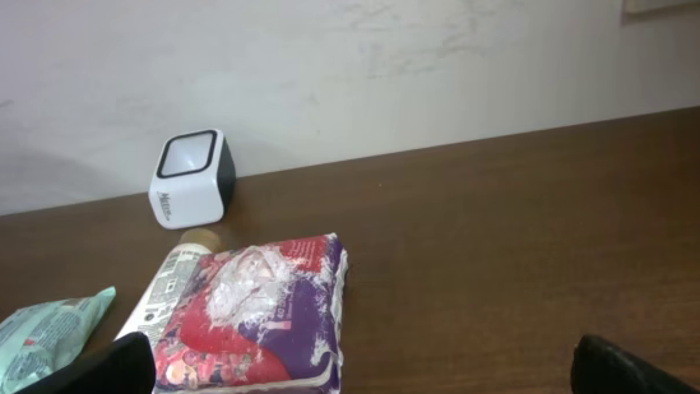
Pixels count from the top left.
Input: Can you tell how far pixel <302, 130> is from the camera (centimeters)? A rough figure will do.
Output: 61 cm
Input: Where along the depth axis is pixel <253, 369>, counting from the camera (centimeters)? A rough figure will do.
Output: 25 cm
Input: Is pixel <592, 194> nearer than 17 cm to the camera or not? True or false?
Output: False
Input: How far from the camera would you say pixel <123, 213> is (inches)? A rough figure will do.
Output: 24 in
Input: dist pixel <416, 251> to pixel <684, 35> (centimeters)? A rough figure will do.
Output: 47 cm
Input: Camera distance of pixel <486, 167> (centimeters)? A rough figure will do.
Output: 53 cm
